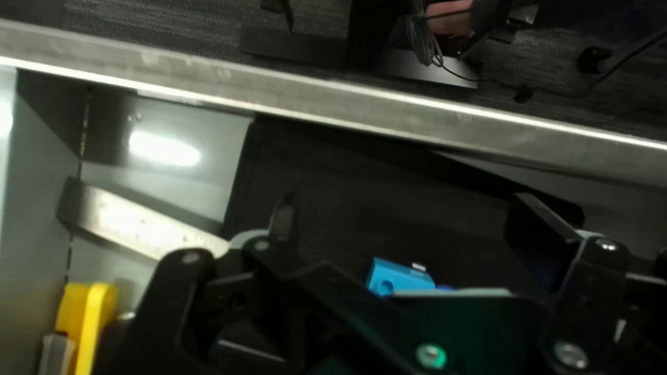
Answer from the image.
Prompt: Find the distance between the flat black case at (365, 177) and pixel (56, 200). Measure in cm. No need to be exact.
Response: 18 cm.

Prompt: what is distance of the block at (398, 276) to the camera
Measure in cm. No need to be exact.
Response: 22 cm.

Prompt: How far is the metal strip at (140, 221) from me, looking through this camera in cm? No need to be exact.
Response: 23 cm.

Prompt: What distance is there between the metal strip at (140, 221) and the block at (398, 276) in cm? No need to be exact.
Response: 16 cm.

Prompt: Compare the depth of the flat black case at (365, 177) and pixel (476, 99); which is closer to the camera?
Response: The flat black case at (365, 177).

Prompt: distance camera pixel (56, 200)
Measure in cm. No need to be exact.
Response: 23 cm.

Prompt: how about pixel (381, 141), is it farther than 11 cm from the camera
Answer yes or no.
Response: Yes.

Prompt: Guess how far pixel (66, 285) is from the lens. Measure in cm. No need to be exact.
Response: 25 cm.

